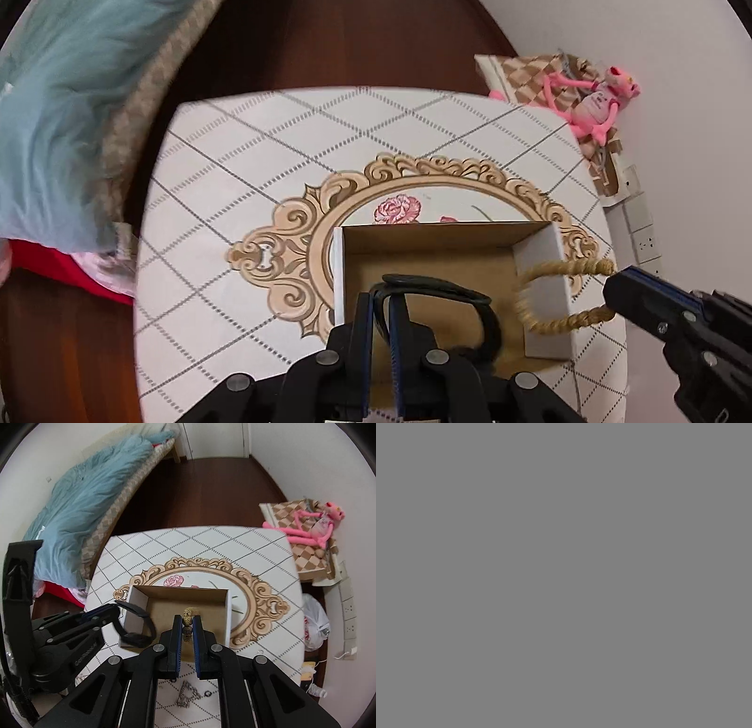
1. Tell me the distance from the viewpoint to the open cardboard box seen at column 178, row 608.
Roughly 11.6 inches from the viewpoint.
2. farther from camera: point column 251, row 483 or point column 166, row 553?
Probably point column 251, row 483.
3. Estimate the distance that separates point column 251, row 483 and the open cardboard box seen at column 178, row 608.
The distance is about 58.3 inches.
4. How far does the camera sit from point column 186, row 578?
12.7 inches from the camera.
